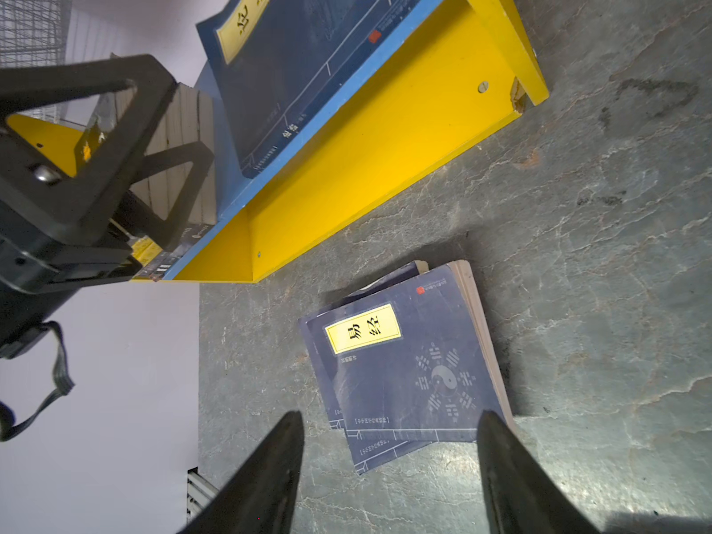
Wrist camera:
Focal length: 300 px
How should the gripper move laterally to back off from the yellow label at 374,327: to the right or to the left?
right
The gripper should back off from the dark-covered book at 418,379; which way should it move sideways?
left
